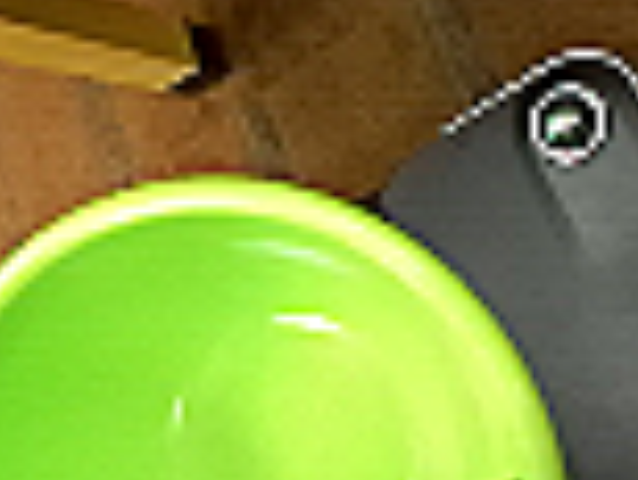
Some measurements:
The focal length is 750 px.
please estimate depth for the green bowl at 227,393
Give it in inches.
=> Close to 6.9 in.
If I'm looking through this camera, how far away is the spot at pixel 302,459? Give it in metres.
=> It's 0.171 m away.
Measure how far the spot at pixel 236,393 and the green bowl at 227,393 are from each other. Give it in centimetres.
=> I get 0.2 cm.
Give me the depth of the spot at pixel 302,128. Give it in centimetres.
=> Maybe 102.0 cm.
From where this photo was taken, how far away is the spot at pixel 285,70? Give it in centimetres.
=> It's roughly 103.3 cm from the lens.
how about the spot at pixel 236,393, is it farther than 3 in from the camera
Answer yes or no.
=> yes
